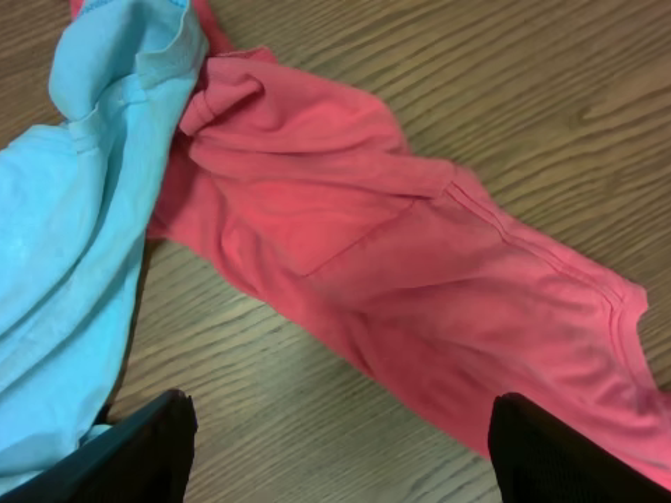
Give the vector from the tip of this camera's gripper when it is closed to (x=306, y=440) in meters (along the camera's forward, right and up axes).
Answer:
(0.206, -0.020, -0.091)

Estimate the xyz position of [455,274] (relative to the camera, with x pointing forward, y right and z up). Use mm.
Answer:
(298, 79, -15)

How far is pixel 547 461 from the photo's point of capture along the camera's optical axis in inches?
2.75

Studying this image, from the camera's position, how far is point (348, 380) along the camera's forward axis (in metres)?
0.302

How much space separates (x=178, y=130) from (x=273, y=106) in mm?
67

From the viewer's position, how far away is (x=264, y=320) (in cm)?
30.2

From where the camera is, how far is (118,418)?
30.0 cm

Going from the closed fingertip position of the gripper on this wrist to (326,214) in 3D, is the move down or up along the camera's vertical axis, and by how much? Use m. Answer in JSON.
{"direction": "up", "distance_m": 0.059}

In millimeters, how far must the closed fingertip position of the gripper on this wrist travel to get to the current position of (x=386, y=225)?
213

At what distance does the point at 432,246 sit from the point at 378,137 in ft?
0.260

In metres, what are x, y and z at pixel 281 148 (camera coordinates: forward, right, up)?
(0.289, -0.034, 0.065)

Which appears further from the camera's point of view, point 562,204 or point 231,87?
point 562,204

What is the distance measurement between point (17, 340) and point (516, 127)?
362mm

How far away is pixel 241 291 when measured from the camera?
0.302 meters

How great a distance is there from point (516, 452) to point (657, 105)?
1.060 ft

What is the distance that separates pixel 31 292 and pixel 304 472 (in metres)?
0.215

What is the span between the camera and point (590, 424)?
28.3cm

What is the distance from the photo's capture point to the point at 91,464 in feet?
0.206

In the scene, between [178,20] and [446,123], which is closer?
[178,20]

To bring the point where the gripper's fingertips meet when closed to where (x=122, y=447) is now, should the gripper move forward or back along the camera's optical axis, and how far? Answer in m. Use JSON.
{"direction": "back", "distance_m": 0.028}

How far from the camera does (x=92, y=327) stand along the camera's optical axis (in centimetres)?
29.6

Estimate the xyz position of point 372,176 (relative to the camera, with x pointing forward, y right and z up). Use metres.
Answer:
(0.295, 0.024, 0.049)

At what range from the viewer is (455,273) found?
11.74 inches

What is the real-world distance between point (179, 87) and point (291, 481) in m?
0.261

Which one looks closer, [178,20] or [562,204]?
[178,20]
